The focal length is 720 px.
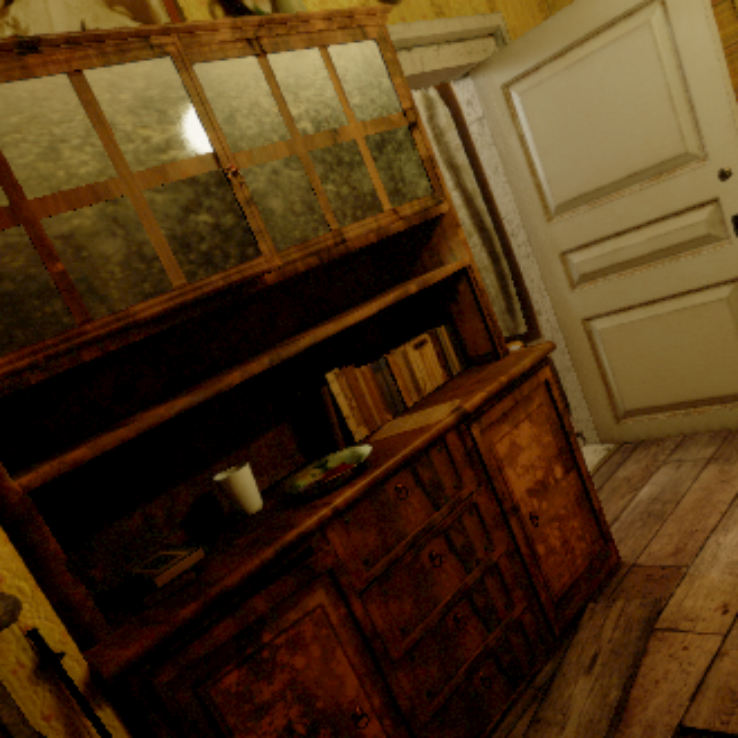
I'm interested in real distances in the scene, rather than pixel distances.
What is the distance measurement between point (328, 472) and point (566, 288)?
219 centimetres

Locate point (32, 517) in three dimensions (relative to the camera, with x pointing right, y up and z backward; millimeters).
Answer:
(-714, -326, -1545)

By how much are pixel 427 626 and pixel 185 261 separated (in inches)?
47.1

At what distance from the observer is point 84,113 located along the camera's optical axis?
5.84ft

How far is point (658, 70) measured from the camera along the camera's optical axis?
319 cm

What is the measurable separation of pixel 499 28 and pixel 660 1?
883mm

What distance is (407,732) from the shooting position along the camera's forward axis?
180 centimetres

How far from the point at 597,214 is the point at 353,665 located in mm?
2634

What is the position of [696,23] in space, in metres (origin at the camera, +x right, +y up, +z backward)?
(1.33, 1.36, -3.04)

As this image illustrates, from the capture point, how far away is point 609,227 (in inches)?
140

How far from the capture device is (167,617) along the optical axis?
5.07 feet

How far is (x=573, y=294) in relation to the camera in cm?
382

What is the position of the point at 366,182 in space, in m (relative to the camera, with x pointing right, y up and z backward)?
(0.00, 0.57, -2.41)

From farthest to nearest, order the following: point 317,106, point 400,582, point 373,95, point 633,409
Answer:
point 633,409
point 373,95
point 317,106
point 400,582

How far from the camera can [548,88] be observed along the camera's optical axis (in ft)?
11.6

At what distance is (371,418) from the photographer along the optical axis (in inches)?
97.1

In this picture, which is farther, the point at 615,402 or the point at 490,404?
the point at 615,402

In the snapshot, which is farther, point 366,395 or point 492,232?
point 492,232

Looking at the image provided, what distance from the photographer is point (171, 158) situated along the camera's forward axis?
1894 mm

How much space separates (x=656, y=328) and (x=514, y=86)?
1362 millimetres

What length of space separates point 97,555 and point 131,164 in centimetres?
101

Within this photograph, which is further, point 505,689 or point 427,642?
point 505,689

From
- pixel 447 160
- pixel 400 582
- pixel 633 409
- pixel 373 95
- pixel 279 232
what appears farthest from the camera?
pixel 447 160
